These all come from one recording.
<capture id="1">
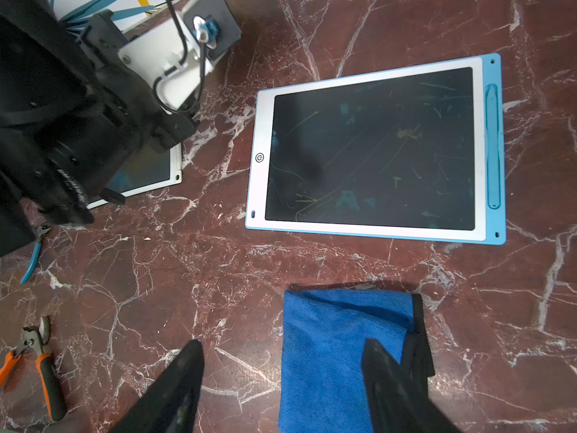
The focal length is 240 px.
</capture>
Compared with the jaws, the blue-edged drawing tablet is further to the right in the image.
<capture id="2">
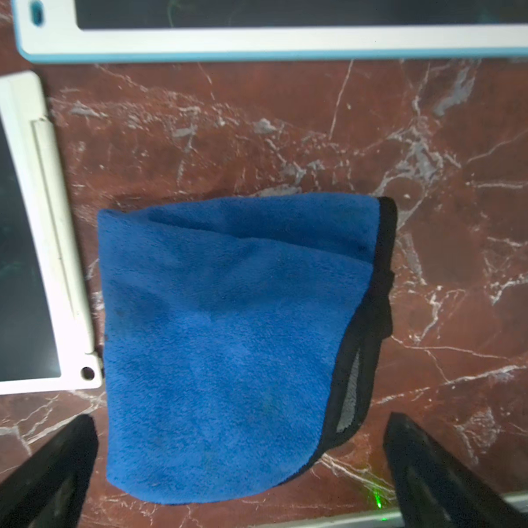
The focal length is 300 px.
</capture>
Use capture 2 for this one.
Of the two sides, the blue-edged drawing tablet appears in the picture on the left.
